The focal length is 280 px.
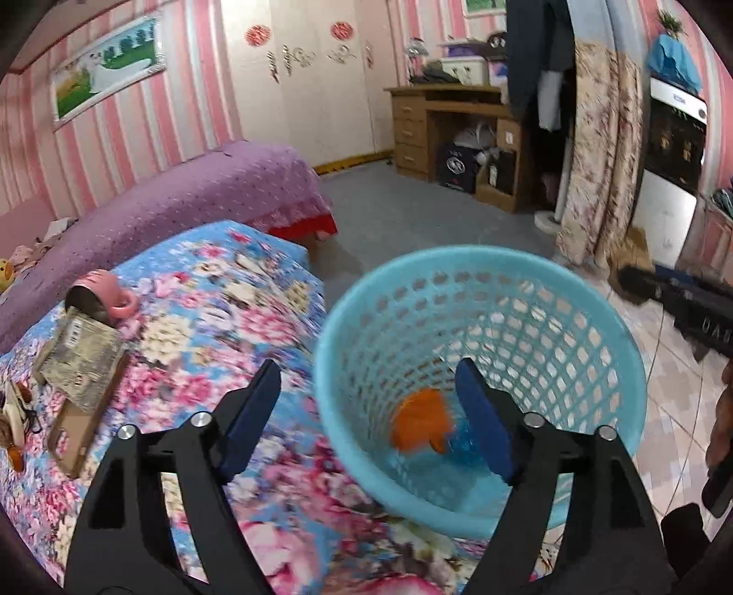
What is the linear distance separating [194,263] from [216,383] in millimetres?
196

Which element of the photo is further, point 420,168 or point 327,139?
point 327,139

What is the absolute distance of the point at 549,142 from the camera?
1185 millimetres

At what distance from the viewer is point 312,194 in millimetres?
990

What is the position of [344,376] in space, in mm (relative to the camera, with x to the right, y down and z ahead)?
(-15, 59, 190)

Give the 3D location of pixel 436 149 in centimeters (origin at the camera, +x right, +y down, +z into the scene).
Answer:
(50.0, -101.0, 180.3)

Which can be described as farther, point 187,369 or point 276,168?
point 276,168

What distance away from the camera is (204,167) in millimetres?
1111

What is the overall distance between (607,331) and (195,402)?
1.072ft

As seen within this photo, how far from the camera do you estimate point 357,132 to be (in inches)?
92.24

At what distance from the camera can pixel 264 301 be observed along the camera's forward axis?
260mm

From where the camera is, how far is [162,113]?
1.725 meters

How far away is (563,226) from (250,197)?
120.9 cm

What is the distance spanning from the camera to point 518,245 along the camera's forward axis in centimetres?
117.9

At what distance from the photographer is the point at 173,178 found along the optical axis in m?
1.098

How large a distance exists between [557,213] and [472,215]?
49.6 cm

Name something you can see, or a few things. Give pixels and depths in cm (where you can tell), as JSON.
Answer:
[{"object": "blue basket", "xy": [481, 261], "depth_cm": 26.6}, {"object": "grey printed packet", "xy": [79, 361]}, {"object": "pink mug", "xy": [102, 298]}, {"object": "orange wrapper", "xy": [419, 423]}, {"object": "floral bedspread", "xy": [215, 315], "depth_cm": 22.5}]

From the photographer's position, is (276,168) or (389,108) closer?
(276,168)
